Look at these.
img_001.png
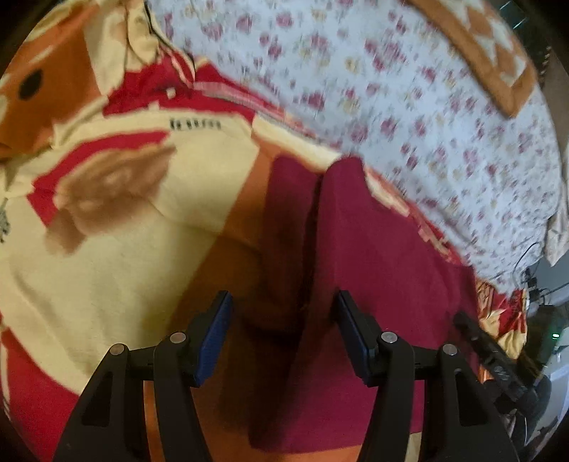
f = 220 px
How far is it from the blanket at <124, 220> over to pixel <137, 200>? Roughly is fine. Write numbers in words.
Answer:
sixteen millimetres
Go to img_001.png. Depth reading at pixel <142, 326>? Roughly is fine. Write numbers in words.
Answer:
ninety-one millimetres
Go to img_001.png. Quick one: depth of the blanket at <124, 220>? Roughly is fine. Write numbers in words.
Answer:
one hundred six millimetres
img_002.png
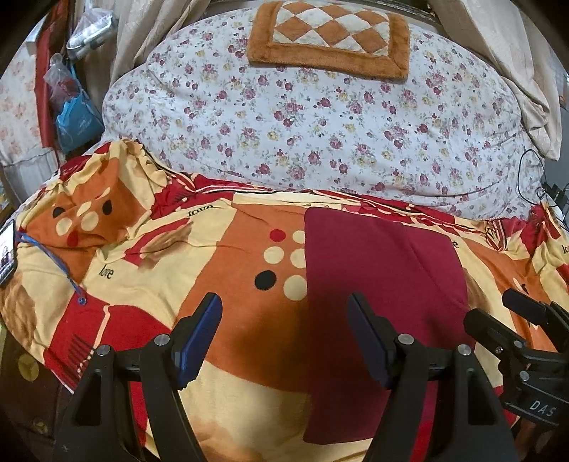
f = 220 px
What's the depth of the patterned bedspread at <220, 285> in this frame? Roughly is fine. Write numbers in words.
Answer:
two hundred sixty-one millimetres
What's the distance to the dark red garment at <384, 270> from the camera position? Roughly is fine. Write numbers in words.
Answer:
two hundred seven millimetres
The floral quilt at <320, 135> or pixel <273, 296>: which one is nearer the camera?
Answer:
pixel <273, 296>
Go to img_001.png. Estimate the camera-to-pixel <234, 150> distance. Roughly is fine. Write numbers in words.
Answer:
one hundred eighty-eight millimetres
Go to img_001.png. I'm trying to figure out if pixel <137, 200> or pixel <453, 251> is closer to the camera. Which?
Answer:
pixel <137, 200>
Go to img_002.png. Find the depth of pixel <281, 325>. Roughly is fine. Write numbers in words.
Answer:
two hundred twenty-two millimetres
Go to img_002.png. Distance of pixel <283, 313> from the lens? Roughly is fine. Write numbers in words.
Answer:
two hundred thirty-three millimetres
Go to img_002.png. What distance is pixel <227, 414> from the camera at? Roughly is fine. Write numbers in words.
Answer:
one hundred fifty-two millimetres
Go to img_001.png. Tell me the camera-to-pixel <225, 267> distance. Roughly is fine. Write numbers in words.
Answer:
one hundred thirty-two millimetres
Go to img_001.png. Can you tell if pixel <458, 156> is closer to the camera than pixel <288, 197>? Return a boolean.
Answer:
false
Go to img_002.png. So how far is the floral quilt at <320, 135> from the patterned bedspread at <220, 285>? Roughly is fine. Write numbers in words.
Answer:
three hundred seventy-three millimetres
